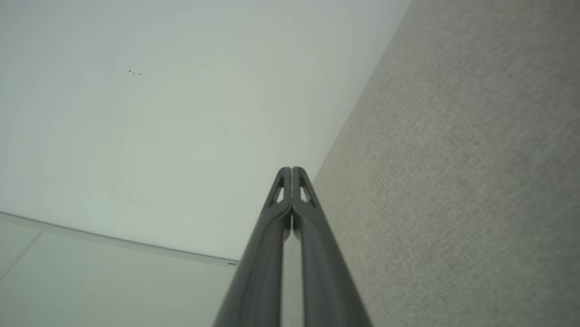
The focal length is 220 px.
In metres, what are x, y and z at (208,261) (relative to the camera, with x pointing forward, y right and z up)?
(0.973, -0.355, -0.444)

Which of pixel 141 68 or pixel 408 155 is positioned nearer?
pixel 408 155

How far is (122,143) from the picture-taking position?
0.663m

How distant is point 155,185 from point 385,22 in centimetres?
82.2

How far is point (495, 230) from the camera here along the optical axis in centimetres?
13.2

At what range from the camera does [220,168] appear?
0.715m

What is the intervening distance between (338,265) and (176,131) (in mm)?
685

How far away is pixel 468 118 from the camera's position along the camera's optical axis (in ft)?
0.548

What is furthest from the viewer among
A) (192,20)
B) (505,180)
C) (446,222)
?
(192,20)

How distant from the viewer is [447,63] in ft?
0.660

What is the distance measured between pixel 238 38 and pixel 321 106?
0.263 m

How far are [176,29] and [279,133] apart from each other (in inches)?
13.85

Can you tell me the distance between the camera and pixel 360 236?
25.1cm

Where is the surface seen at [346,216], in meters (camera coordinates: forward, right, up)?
(0.294, 0.077, -0.074)

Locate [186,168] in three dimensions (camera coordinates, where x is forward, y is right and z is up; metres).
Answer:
(0.714, -0.328, -0.022)

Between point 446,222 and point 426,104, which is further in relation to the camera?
point 426,104

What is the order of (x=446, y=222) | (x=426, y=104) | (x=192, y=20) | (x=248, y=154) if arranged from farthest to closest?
(x=248, y=154) > (x=192, y=20) > (x=426, y=104) > (x=446, y=222)

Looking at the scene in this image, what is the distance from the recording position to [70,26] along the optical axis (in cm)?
49.3

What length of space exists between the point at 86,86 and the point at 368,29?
0.732 m

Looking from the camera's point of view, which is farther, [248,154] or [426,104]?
[248,154]

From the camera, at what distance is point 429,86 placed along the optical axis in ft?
0.702

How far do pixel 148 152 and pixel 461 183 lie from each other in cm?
76.7

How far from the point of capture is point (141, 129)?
2.098ft
